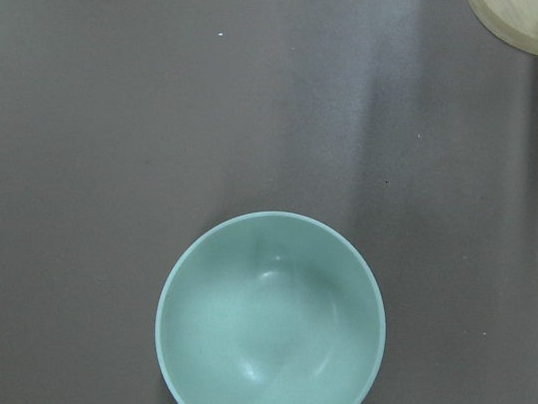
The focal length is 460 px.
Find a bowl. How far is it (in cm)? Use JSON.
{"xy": [271, 323], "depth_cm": 32.2}
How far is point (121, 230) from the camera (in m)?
0.349
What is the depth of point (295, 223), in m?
0.290
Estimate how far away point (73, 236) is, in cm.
35.0
